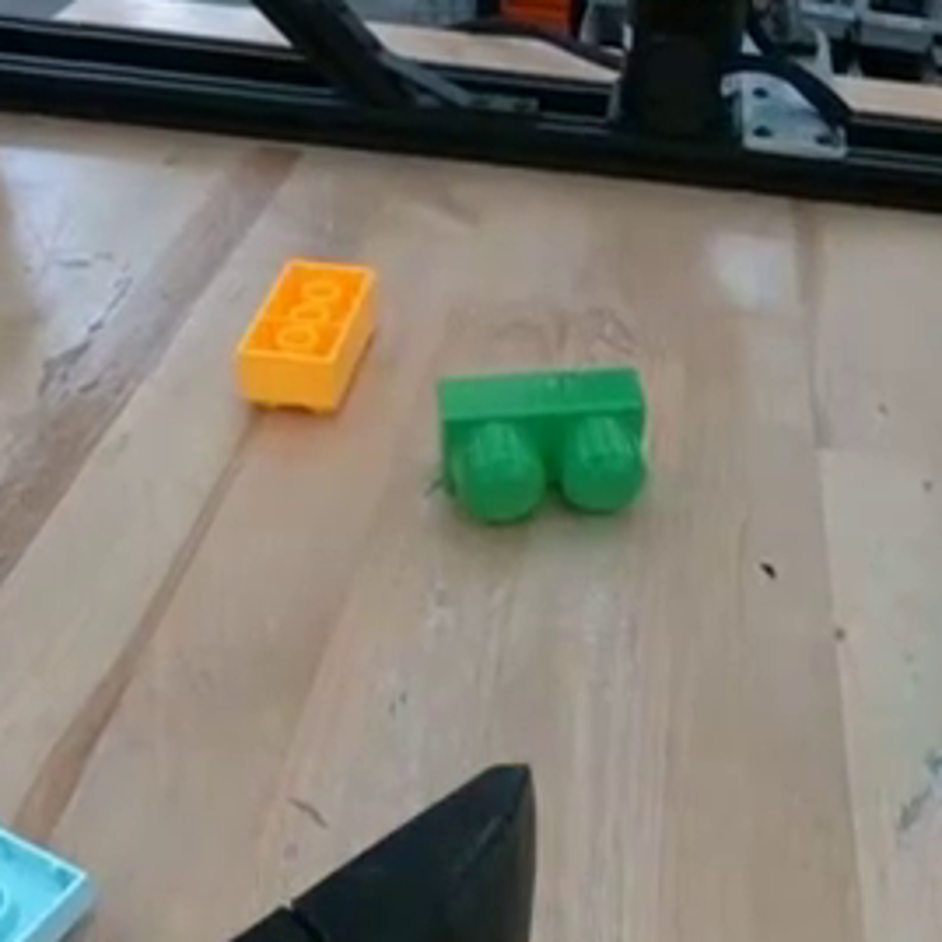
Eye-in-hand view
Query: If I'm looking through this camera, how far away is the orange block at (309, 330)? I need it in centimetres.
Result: 38.2 centimetres
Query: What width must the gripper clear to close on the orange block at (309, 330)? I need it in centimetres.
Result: 3.9 centimetres
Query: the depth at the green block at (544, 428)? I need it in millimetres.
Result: 344 millimetres
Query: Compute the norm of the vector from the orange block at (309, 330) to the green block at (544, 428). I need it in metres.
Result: 0.099 metres
